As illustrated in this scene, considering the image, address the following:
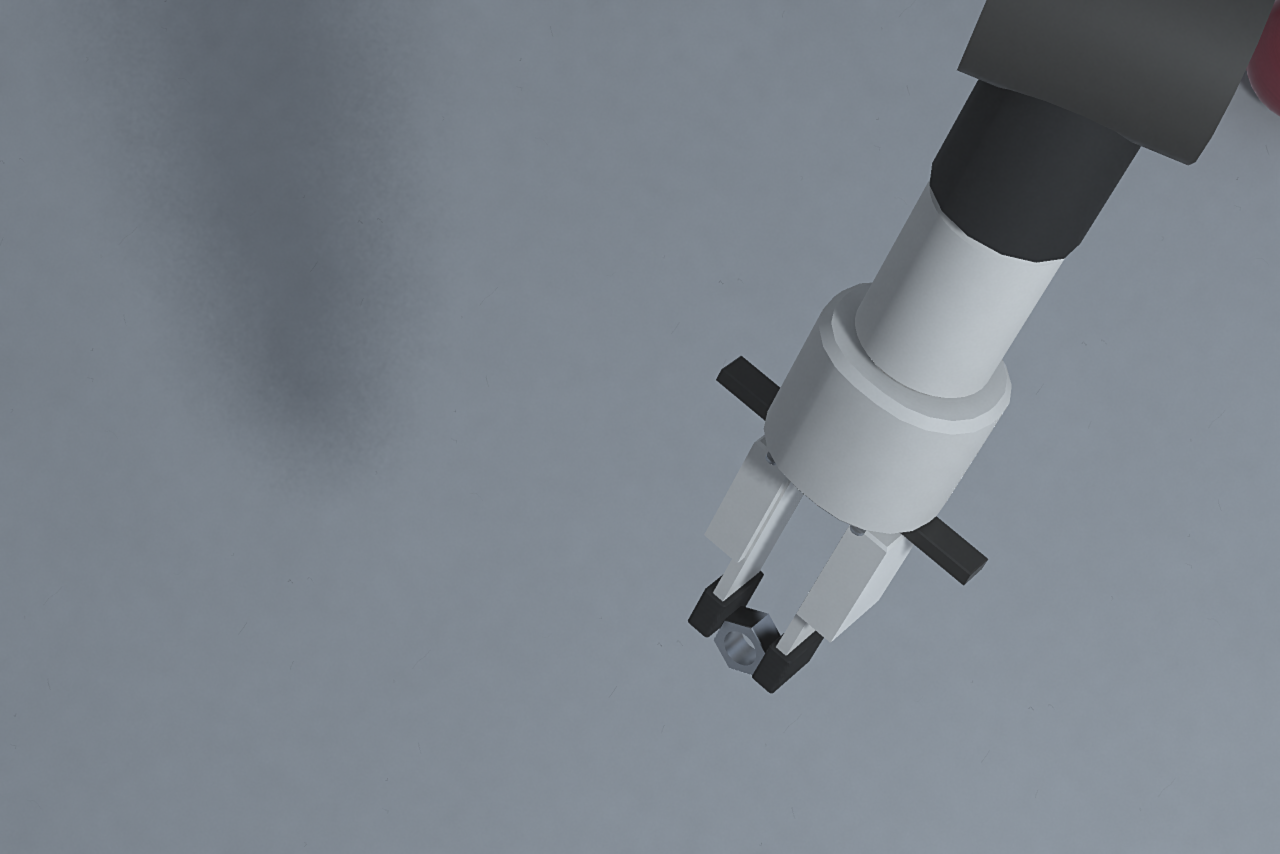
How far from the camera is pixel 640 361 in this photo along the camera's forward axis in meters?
1.190

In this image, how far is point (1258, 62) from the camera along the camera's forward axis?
3.839ft

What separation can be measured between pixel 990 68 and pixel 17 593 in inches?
26.70

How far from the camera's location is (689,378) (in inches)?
46.82

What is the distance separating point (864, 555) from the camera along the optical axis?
30.03 inches

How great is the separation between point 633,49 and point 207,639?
35.2cm

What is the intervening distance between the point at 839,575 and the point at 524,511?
1.386 feet

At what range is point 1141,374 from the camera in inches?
46.86

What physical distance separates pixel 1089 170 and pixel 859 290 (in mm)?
106

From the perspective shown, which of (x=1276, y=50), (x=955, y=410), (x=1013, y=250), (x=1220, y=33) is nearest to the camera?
(x=1220, y=33)

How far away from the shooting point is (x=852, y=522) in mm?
745

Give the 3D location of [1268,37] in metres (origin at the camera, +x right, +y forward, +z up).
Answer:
(0.296, 1.164, 0.183)

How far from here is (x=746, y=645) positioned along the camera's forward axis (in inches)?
33.00

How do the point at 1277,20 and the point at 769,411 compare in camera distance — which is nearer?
the point at 769,411

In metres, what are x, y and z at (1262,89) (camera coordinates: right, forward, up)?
(0.296, 1.175, 0.160)

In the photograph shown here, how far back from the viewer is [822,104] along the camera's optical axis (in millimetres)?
1211

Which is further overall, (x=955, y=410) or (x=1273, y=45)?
(x=1273, y=45)
